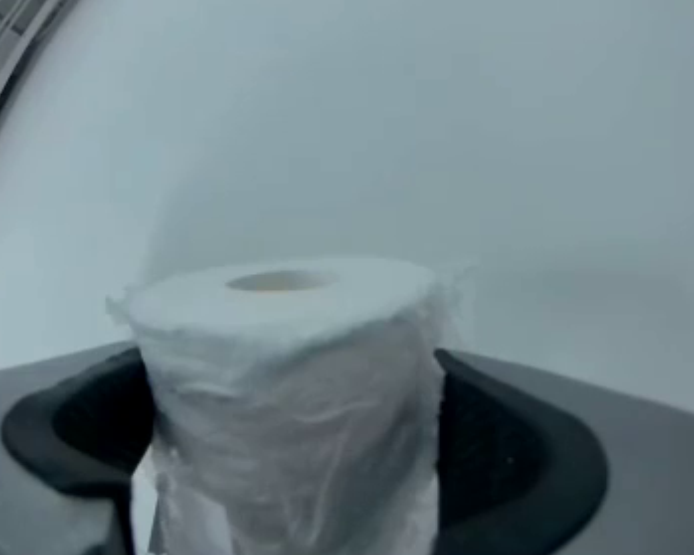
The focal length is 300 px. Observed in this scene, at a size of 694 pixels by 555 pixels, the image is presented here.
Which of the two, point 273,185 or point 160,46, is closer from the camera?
point 273,185

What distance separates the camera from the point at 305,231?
0.278 m

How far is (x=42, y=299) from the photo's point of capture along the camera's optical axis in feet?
1.220

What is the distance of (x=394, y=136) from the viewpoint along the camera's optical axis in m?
0.267

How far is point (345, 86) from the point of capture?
0.284 meters

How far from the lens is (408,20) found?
0.274m

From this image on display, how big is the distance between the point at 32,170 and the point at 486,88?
0.923 metres

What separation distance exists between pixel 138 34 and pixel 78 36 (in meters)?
0.509

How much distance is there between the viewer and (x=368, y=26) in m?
0.285

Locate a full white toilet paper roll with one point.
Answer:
(285,430)

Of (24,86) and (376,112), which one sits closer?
(376,112)

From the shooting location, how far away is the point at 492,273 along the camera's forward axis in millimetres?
239

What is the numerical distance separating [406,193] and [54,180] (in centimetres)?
66.6

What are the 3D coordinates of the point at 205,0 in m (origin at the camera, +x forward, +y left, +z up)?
(0.376, 0.256, 0.520)

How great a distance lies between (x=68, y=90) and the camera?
0.473 meters

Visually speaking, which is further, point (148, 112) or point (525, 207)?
point (148, 112)

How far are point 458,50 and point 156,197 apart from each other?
403 mm

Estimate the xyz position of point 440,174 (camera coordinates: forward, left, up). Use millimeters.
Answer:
(254, -85, 87)
